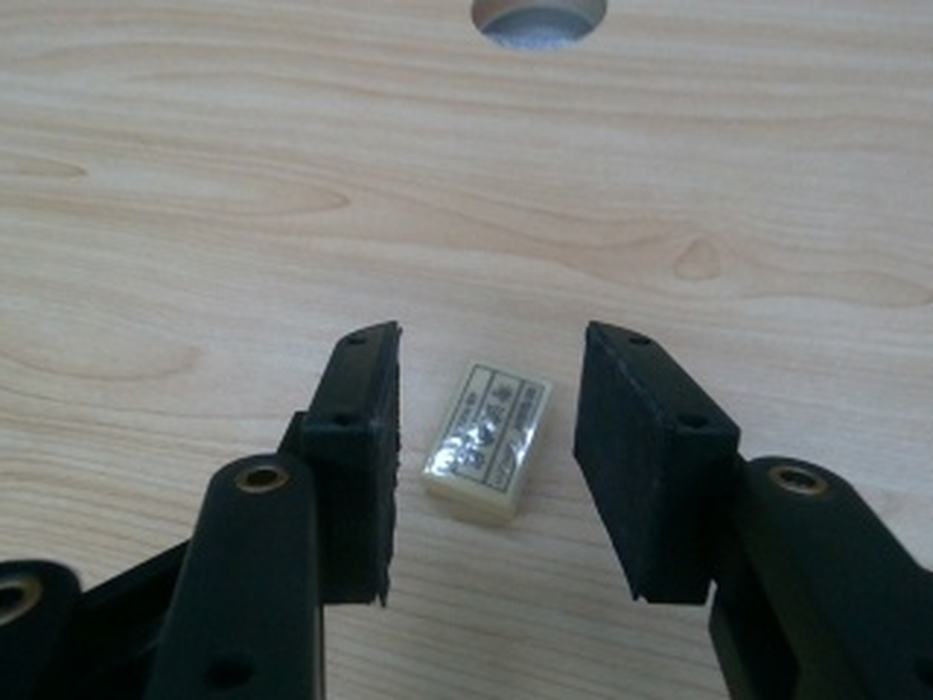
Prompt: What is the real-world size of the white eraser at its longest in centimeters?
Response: 3.3

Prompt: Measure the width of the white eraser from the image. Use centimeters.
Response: 2.0

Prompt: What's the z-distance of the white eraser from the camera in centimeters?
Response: 14.3

